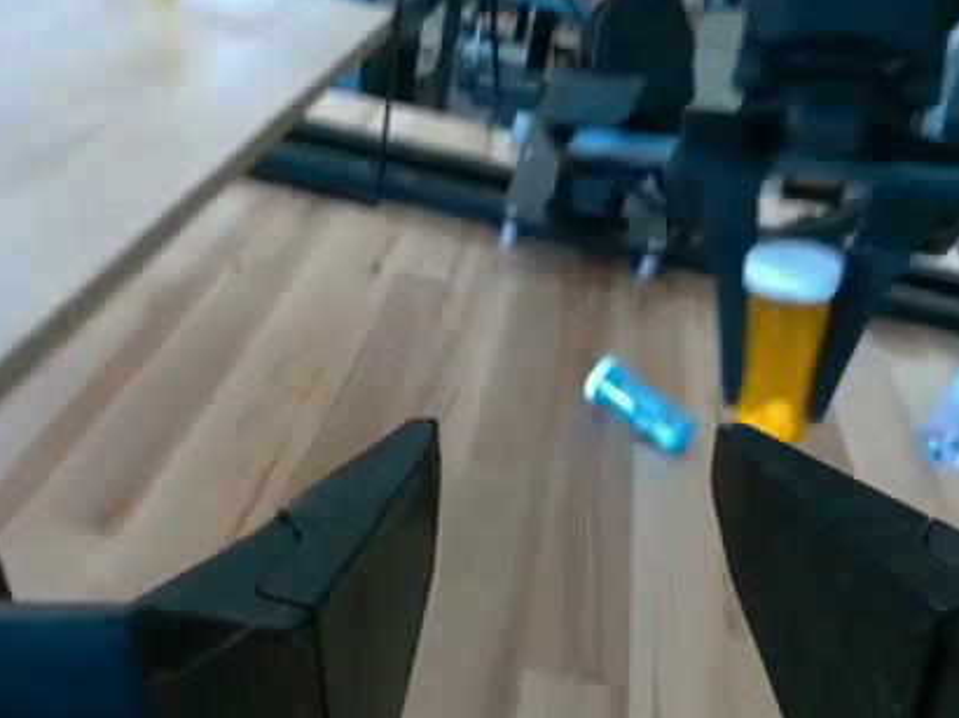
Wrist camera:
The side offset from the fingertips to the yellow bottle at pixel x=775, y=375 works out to 7 centimeters to the right.
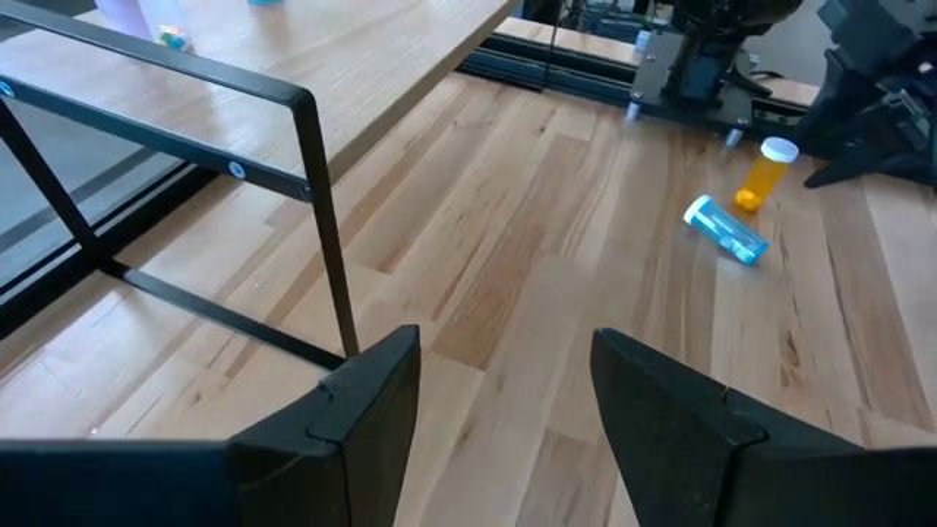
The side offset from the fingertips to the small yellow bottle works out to 23 centimeters to the right.
